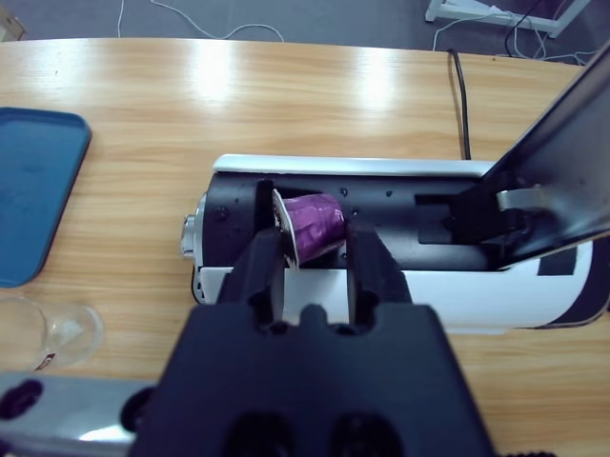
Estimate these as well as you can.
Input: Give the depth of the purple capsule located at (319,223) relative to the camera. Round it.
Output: 0.12 m
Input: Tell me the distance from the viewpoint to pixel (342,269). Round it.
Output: 0.13 m
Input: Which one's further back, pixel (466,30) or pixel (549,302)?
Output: Pixel (466,30)
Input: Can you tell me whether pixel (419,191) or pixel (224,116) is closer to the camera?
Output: Pixel (419,191)
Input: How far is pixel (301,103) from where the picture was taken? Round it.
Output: 0.41 m
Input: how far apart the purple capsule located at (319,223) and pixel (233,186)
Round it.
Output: 0.05 m
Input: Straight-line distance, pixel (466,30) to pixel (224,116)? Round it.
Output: 1.64 m
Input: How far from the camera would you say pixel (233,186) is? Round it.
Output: 0.14 m
